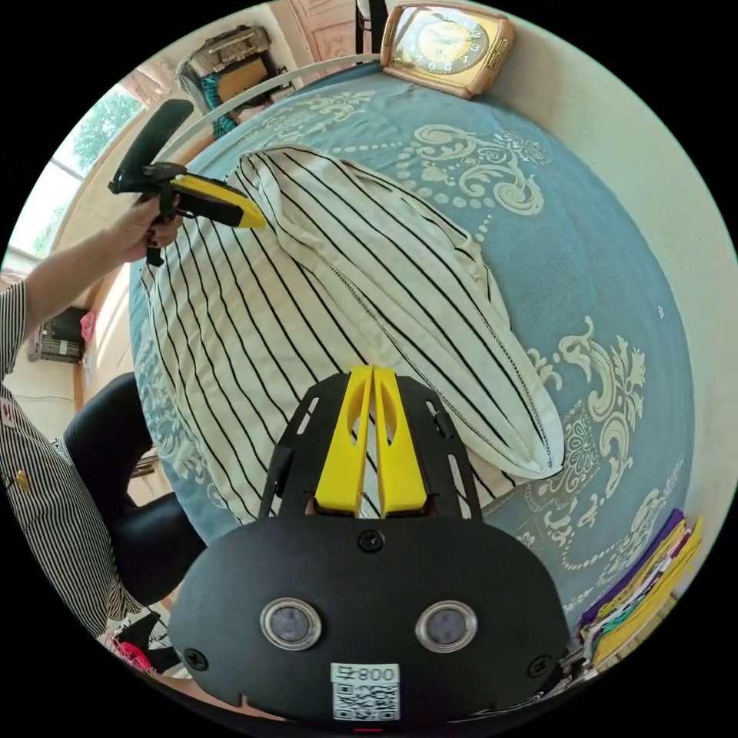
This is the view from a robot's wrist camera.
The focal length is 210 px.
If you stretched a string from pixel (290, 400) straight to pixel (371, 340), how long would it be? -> around 9.2 cm
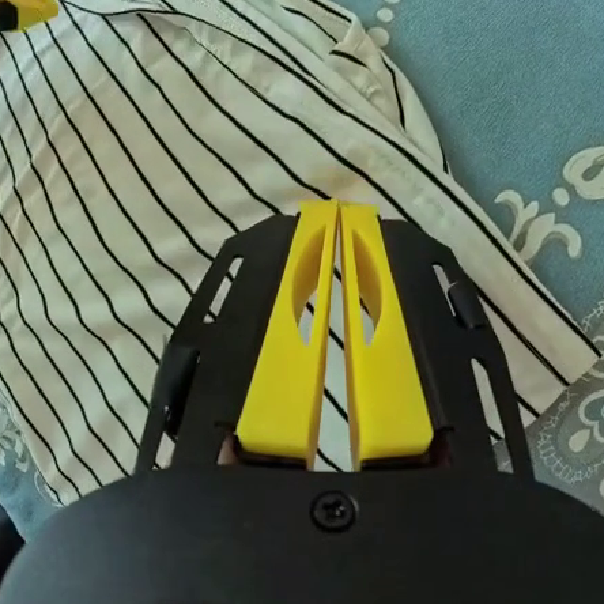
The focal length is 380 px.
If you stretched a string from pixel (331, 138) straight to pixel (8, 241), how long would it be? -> around 25.9 cm
